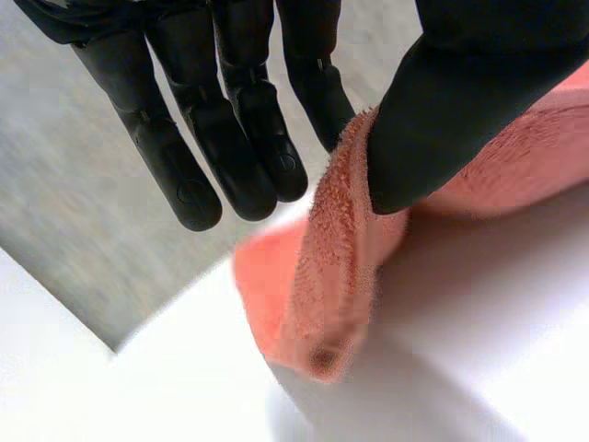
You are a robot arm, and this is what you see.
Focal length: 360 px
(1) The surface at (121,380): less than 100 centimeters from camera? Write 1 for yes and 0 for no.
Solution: 1
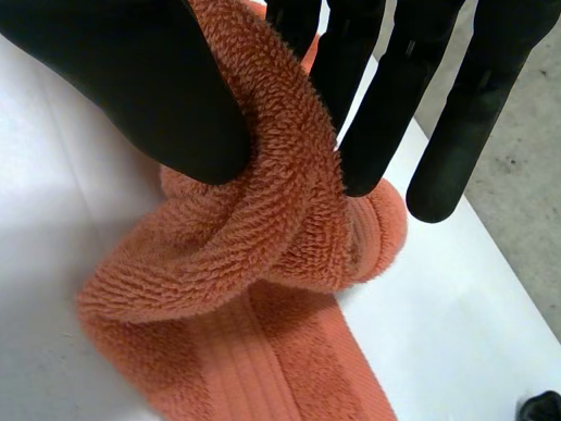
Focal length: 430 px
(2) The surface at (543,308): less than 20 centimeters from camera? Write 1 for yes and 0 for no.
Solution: 0
